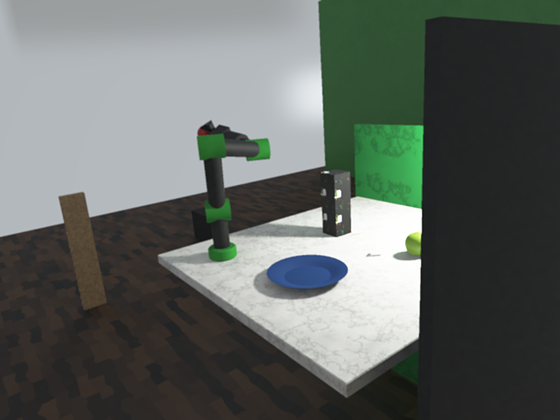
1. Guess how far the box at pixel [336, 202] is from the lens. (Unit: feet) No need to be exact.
About 5 ft
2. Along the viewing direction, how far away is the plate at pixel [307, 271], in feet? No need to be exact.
About 4 ft
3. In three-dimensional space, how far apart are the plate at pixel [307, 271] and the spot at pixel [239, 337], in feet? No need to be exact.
About 4 ft
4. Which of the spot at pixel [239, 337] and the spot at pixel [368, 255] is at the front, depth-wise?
The spot at pixel [368, 255]
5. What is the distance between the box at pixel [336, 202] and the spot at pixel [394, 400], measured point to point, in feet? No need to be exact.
About 3 ft
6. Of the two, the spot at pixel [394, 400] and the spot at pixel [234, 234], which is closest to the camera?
The spot at pixel [234, 234]
